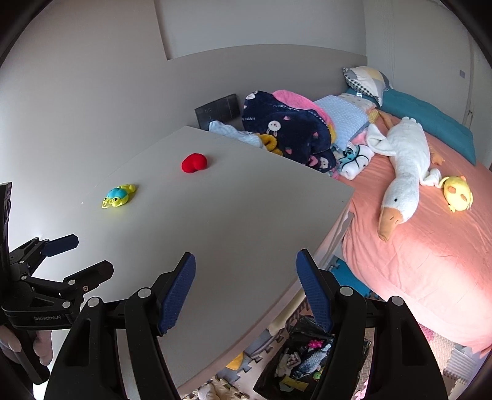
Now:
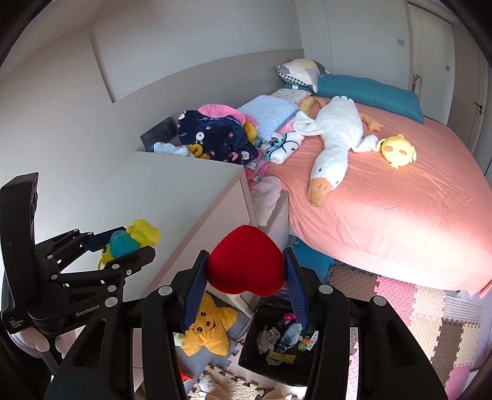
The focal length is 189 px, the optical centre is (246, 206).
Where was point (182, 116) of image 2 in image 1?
[252, 96]
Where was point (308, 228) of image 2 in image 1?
[360, 256]
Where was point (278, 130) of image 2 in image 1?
[352, 139]
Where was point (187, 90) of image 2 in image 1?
[258, 68]
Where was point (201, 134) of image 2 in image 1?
[277, 124]
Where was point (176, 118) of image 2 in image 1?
[243, 97]
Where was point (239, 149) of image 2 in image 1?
[318, 153]
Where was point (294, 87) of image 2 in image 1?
[358, 94]
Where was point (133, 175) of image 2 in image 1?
[182, 158]
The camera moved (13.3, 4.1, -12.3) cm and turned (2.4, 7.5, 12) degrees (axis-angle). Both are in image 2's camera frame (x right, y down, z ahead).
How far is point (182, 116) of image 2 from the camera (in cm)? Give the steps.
In image 1: (252, 96)
Lens distortion: too large to triangulate
Depth by eye ≈ 67.8 cm
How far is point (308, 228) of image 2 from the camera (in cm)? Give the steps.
In image 1: (360, 256)
Lens distortion: too large to triangulate
Depth by eye ≈ 83.8 cm
